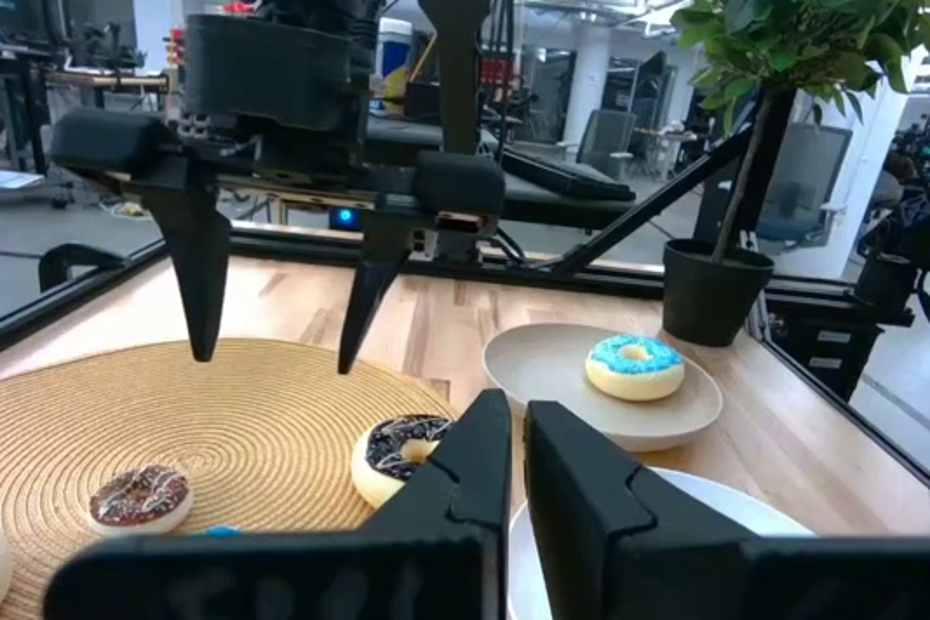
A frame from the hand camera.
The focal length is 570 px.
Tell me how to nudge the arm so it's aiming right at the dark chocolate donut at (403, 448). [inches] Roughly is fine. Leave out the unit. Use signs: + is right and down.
(-2, 5)

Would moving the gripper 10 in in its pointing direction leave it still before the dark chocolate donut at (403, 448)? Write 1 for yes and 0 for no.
0

